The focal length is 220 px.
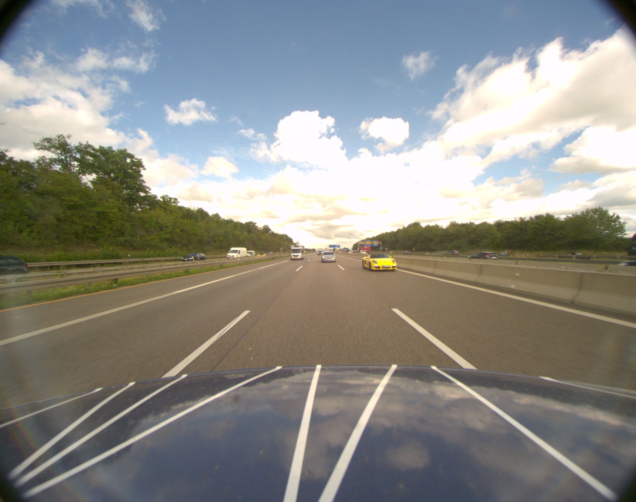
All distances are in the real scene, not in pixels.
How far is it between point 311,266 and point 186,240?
3293cm

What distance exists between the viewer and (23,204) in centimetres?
2086

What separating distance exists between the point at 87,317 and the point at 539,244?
70916 millimetres

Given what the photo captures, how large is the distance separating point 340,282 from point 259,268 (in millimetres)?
12444

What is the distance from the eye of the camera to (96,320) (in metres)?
5.93

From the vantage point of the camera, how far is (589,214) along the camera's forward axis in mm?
39404

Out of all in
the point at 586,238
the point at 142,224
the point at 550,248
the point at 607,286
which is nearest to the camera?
the point at 607,286

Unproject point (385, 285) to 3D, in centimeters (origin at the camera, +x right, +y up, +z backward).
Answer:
(291, -143, -986)

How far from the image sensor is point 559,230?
46531 millimetres

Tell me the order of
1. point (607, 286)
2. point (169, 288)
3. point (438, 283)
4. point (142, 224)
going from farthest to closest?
point (142, 224), point (169, 288), point (438, 283), point (607, 286)

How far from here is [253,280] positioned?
13.2m

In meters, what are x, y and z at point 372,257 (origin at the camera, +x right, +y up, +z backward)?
(4.54, -0.39, -18.88)

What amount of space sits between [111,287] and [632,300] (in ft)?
59.3

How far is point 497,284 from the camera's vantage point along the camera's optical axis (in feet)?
26.9

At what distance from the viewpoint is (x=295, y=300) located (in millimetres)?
7580

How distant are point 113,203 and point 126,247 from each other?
7.52m

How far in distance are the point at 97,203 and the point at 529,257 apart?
195ft

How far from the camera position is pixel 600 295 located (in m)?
5.22

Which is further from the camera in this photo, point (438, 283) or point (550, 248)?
point (550, 248)

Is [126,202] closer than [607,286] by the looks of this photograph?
No

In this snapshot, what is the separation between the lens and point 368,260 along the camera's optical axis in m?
18.3

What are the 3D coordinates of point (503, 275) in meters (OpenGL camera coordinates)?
(6.59, -0.78, -8.00)

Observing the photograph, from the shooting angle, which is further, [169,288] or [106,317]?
[169,288]
